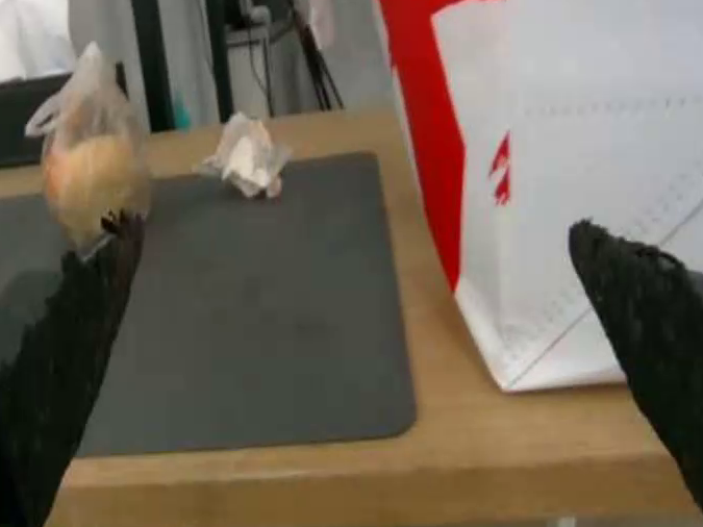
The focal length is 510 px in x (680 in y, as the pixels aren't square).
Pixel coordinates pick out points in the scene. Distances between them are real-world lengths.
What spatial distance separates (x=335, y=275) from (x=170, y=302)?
12.0 centimetres

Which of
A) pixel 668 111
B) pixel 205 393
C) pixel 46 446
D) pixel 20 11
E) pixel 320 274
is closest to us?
pixel 46 446

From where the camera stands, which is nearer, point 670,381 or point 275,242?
point 670,381

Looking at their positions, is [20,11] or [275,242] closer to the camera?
[275,242]

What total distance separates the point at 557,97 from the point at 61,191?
0.395 meters

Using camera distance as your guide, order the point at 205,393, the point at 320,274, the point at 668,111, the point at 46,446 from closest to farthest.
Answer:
the point at 46,446
the point at 668,111
the point at 205,393
the point at 320,274

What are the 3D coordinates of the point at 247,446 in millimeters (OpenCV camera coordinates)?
(-50, 66, 242)

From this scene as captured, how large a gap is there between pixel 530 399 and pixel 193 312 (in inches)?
8.53

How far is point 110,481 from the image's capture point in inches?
9.06

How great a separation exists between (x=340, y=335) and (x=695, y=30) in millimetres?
203

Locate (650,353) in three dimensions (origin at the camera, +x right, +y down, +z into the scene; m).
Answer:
(0.057, 0.013, 0.101)

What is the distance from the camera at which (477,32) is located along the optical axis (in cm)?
22.2

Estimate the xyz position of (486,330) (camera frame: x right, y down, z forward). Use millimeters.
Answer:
(65, 24, 250)

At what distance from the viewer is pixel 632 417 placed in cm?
23.5

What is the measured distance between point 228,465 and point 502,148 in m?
0.164

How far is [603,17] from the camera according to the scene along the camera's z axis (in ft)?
0.671

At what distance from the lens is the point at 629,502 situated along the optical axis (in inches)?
8.78

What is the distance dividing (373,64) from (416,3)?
277.5 centimetres

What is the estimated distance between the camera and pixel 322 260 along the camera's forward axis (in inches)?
15.38

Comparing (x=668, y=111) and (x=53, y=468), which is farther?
(x=668, y=111)

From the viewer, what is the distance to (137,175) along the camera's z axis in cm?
45.1

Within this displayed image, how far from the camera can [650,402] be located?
0.336 ft

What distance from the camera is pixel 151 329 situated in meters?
0.329
